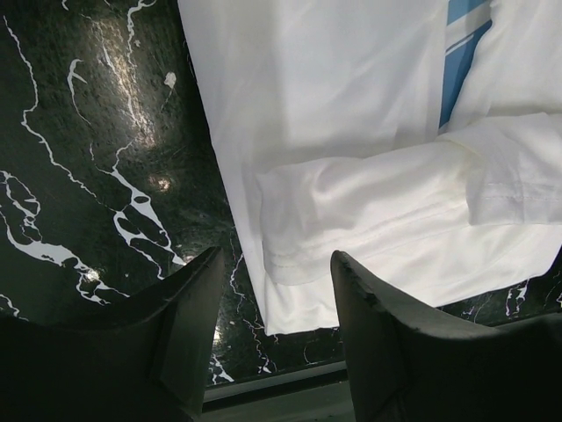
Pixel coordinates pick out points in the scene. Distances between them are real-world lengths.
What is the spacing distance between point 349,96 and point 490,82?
0.070 meters

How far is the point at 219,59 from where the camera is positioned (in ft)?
0.482

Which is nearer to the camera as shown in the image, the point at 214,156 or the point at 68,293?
the point at 214,156

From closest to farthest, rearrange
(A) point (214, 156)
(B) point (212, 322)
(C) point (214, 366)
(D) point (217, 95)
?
(B) point (212, 322), (D) point (217, 95), (A) point (214, 156), (C) point (214, 366)

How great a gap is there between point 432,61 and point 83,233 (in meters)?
0.200

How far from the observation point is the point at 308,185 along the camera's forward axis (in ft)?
0.527

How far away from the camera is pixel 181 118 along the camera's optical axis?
0.531ft

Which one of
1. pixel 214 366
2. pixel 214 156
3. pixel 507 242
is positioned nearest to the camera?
pixel 214 156

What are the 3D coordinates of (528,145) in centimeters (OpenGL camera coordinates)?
(12.6, 3.5, -17.4)

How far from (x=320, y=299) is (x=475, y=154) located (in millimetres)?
136

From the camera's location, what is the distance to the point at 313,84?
6.18 inches

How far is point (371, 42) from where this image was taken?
15.1cm

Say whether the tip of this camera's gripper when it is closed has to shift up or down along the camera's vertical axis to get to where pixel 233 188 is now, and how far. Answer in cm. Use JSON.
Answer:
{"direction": "up", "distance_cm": 3.3}

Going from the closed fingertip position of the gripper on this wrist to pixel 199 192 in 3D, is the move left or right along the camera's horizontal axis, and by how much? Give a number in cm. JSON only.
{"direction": "left", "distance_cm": 4.3}

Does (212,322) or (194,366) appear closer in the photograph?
(194,366)

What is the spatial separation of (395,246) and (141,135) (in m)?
0.144

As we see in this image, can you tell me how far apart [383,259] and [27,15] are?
214mm

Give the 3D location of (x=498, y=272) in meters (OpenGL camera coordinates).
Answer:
(0.164, -0.045, -0.258)

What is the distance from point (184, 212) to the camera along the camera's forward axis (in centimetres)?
19.3

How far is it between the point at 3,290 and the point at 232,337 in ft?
0.495

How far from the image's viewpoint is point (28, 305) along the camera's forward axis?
0.210 meters

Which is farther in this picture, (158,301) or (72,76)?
(72,76)

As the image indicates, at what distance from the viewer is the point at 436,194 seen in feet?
0.572

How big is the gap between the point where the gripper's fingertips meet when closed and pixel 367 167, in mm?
62

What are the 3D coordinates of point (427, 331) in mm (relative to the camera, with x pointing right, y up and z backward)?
(27, -22, -64)

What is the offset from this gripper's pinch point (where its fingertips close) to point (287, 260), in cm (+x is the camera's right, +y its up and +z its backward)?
(0.4, -0.3, -1.7)

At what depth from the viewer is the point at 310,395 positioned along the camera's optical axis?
0.341m
